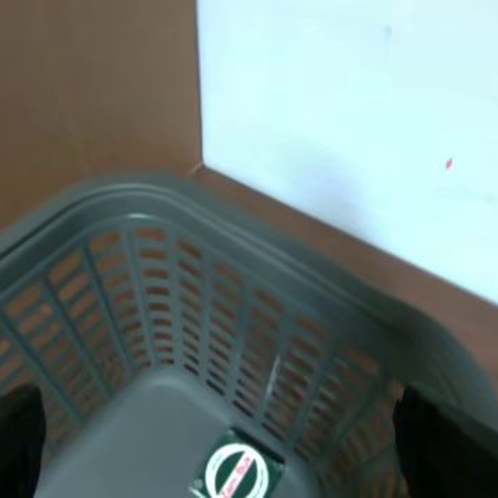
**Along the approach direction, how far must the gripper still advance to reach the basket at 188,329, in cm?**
Roughly 27.5 cm.

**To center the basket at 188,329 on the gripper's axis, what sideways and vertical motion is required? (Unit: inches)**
It's 1.1 in to the left and 7.1 in down in the gripper's frame.

